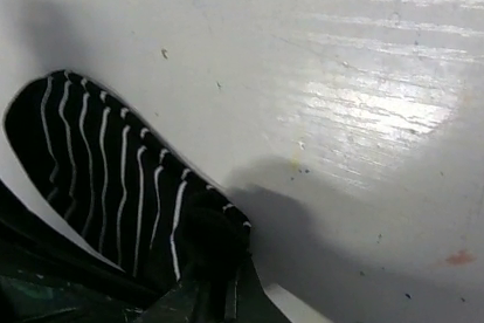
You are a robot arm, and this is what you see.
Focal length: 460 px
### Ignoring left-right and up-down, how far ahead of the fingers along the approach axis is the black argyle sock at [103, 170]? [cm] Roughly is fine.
5

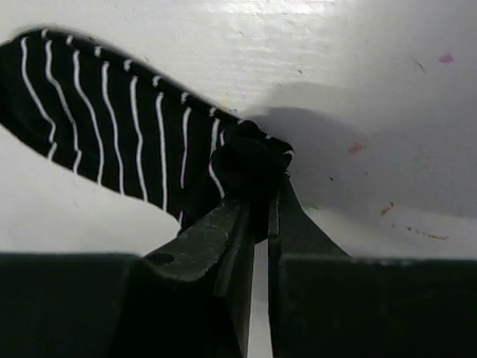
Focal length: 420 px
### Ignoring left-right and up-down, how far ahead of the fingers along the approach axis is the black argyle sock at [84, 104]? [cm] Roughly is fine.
4

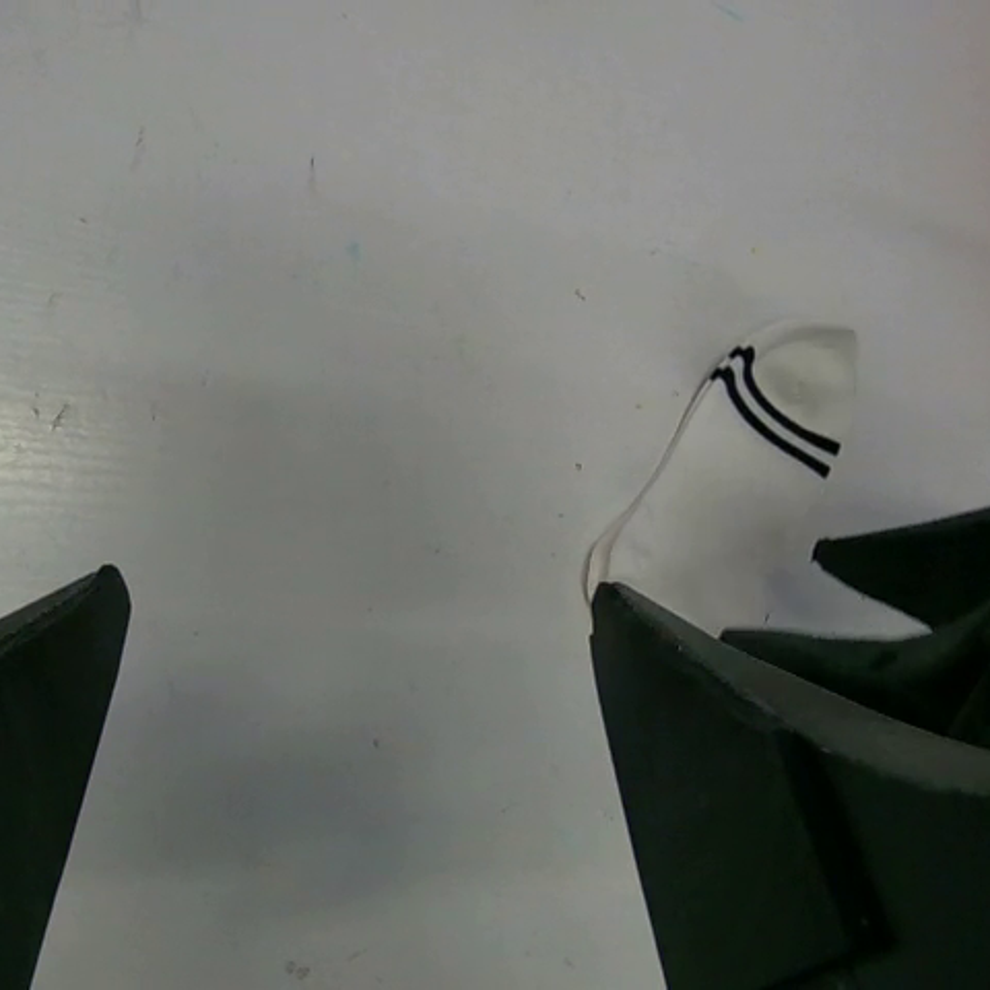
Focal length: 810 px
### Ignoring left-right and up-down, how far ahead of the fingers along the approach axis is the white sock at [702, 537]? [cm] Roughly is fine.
14

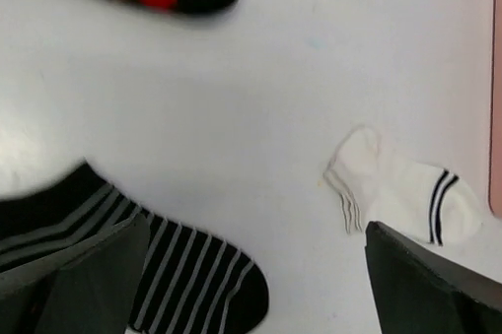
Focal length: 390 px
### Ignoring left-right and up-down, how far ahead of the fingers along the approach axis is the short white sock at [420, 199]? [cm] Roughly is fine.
15

